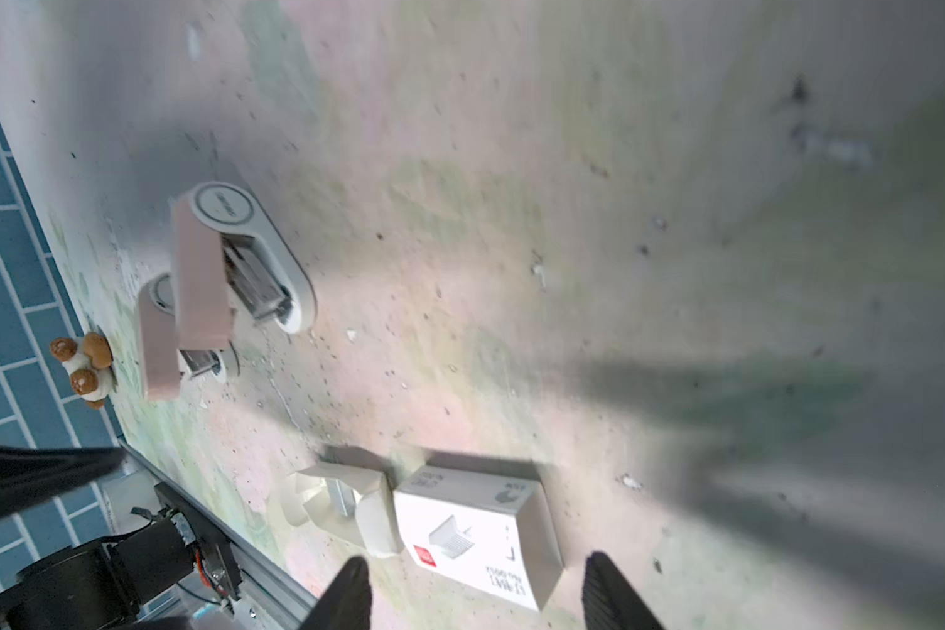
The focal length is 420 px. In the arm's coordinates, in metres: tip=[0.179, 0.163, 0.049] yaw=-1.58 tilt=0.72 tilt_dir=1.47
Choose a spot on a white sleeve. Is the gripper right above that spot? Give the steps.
White sleeve: at (478, 541)
Going straight down, the gripper lands at: (560, 474)
Offset right in the image: about -0.016 m
Offset up in the image: about -0.021 m
Image right, in the arm's axes = (cos(yaw), sin(yaw)) = (cos(-1.58), sin(-1.58)) = (-0.009, -1.000)
Image up, in the arm's axes = (-sin(yaw), cos(yaw)) = (1.000, -0.009)
Move = offset right * image right + offset up * image up = -0.016 * (-0.009, -1.000) + (-0.021) * (1.000, -0.009) = (-0.021, 0.016) m
New position = tip + move = (0.179, 0.163) + (-0.021, 0.016) = (0.158, 0.179) m
Distance to move = sqrt((-0.021)^2 + 0.016^2) = 0.026 m
Lined up (within 0.02 m)? 0.026 >= 0.02, so no
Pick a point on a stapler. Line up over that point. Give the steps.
Stapler: at (249, 267)
Going straight down, the gripper lands at: (560, 474)
Offset right in the image: about -0.135 m
Offset up in the image: about 0.038 m
Image right, in the arm's axes = (cos(yaw), sin(yaw)) = (cos(-1.58), sin(-1.58)) = (-0.009, -1.000)
Image up, in the arm's axes = (-sin(yaw), cos(yaw)) = (1.000, -0.009)
Move = offset right * image right + offset up * image up = -0.135 * (-0.009, -1.000) + 0.038 * (1.000, -0.009) = (0.039, 0.135) m
New position = tip + move = (0.179, 0.163) + (0.039, 0.135) = (0.218, 0.298) m
Distance to move = sqrt(0.039^2 + 0.135^2) = 0.141 m
Lined up to begin with (within 0.02 m)? 0.141 >= 0.02, so no
